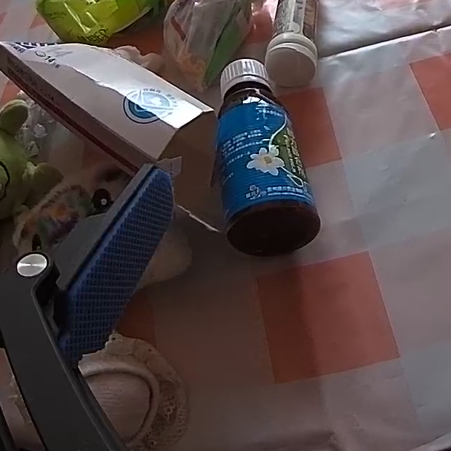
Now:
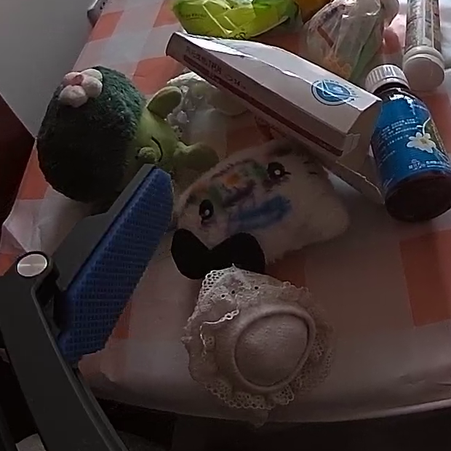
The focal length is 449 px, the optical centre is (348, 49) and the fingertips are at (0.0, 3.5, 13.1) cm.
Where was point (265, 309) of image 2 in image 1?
[89, 367]
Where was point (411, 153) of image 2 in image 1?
[250, 177]
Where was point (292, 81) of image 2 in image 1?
[103, 93]
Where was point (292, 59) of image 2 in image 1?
[120, 63]
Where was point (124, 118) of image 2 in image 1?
out of view
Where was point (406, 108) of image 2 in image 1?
[255, 115]
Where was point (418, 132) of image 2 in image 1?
[263, 147]
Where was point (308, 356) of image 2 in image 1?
[155, 413]
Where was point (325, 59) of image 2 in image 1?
[177, 55]
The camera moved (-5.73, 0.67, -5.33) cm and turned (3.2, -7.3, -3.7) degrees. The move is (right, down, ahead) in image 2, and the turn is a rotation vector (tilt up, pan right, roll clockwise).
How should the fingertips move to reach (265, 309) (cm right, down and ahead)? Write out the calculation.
In image 1: (89, 367)
Lens distortion: too large to triangulate
Estimated depth ≈ 18.0 cm
Right of the camera ≈ -3.9 cm
Down from the camera ≈ 12.0 cm
Offset = (right, down, depth) - fingertips = (-3.9, 12.0, 18.0) - (0.0, 3.5, 13.1) = (-3.9, 8.5, 4.9) cm
Would the fingertips close on that exact spot? no
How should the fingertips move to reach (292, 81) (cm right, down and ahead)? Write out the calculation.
In image 1: (103, 93)
Lens distortion: too large to triangulate
Estimated depth ≈ 24.6 cm
Right of the camera = (x - centre x) * depth / focal length = (292 - 348) * 24.6 / 449 = -3.1 cm
Down from the camera = (y - centre y) * depth / focal length = (81 - 49) * 24.6 / 449 = 1.8 cm
Offset = (right, down, depth) - fingertips = (-3.1, 1.8, 24.6) - (0.0, 3.5, 13.1) = (-3.1, -1.7, 11.5) cm
Would the fingertips close on that exact spot? no
